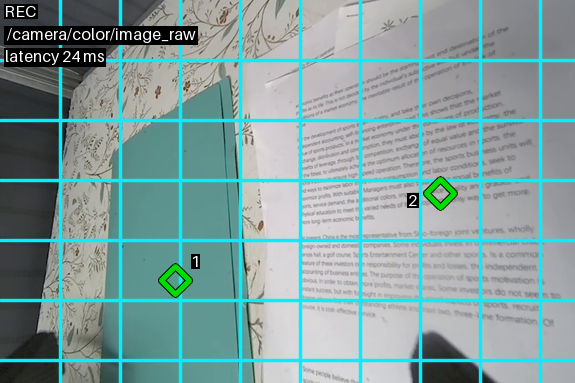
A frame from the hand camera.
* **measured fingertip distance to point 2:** 16.6 centimeters
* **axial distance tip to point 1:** 22.3 centimeters
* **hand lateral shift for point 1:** 6.2 centimeters to the left
